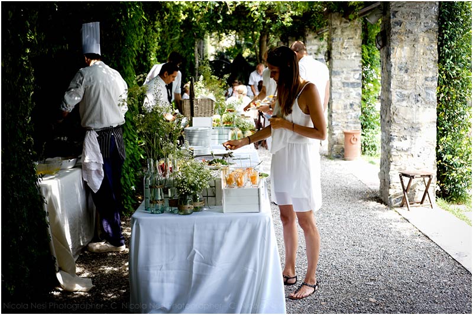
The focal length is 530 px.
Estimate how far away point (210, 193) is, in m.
3.346
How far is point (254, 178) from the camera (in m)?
3.277
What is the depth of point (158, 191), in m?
3.223
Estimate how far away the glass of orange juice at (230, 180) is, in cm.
323.6
